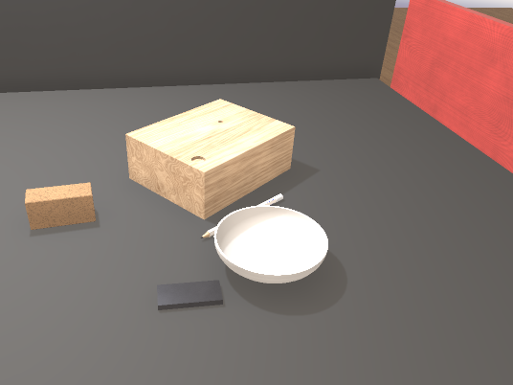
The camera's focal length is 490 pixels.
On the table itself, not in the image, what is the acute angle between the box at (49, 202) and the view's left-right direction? Roughly 19°.
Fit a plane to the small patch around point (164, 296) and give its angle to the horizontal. Roughly 0°.
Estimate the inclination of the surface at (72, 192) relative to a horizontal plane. Roughly 1°.
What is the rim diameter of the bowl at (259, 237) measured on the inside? Roughly 5 in.
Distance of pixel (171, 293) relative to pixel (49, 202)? Roughly 8 in.
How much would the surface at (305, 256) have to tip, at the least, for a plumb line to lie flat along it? Roughly 59°.
